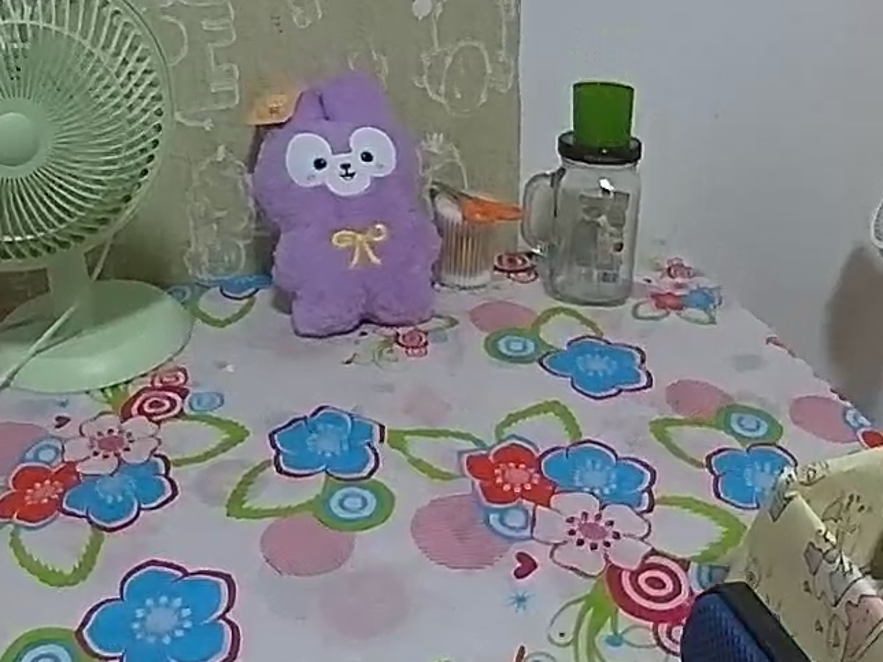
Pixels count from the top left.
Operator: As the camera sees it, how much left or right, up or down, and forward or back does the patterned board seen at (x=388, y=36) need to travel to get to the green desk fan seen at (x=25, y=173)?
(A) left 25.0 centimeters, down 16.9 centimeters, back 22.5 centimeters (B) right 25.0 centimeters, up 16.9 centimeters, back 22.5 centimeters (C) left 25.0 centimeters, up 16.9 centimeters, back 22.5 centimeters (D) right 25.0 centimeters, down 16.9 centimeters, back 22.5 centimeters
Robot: A
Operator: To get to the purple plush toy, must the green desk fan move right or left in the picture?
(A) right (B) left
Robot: A
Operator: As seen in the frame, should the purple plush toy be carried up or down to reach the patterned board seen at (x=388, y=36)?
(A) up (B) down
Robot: A
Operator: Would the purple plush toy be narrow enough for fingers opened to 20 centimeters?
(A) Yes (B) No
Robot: A
